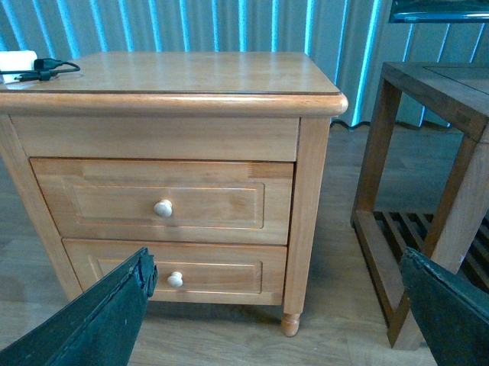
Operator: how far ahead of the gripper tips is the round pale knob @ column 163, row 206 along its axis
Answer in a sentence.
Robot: Along the gripper's pointing direction, the round pale knob @ column 163, row 206 lies ahead of the fingertips by 0.284 meters.
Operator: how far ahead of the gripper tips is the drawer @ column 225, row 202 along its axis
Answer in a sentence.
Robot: Along the gripper's pointing direction, the drawer @ column 225, row 202 lies ahead of the fingertips by 0.296 meters.
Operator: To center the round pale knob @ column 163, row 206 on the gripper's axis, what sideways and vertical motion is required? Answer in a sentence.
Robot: The sideways and vertical offset from the gripper's axis to the round pale knob @ column 163, row 206 is 0.124 meters left and 0.171 meters down.
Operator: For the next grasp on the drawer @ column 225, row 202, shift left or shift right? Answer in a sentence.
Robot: Measured against the claw, the drawer @ column 225, row 202 lies left.
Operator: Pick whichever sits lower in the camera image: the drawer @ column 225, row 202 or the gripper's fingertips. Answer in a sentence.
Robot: The gripper's fingertips are lower in the camera image.
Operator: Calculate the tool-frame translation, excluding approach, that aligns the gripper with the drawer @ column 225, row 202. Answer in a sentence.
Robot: The alignment correction needed for the drawer @ column 225, row 202 in the gripper frame is 0.038 meters left and 0.172 meters down.
